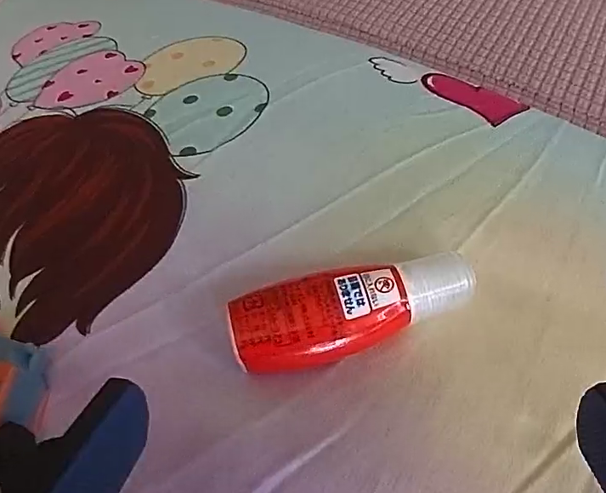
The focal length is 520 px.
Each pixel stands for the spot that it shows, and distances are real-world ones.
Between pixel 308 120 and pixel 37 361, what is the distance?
14.7 cm

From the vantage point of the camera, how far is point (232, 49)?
27.2 centimetres

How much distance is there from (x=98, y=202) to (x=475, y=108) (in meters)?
0.17

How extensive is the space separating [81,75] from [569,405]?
11.28 inches

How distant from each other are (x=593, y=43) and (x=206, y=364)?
27.7 centimetres

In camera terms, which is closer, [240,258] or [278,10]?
[240,258]

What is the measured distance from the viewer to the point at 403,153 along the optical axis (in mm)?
206

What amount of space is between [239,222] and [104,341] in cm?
6.5

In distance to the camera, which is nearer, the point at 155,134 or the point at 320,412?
the point at 320,412

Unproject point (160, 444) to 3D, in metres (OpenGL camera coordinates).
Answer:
(-0.043, -0.058, -0.144)

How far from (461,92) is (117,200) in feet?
0.54

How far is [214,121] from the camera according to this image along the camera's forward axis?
0.23m

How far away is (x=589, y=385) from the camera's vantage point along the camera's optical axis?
13.7cm

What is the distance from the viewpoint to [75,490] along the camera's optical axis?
78 millimetres

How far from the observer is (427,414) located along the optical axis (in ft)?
0.46

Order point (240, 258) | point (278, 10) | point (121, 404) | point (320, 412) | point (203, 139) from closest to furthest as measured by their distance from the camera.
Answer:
point (121, 404), point (320, 412), point (240, 258), point (203, 139), point (278, 10)

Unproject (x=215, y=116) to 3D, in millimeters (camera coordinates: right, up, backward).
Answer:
(-41, 59, -232)

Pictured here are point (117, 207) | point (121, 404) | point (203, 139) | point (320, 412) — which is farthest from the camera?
point (203, 139)

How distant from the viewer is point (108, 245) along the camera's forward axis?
0.626 feet

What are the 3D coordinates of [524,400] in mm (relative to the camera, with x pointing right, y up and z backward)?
(64, -46, -138)

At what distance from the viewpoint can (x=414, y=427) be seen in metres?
0.14

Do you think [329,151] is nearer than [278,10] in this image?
Yes

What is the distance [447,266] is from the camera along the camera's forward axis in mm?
155
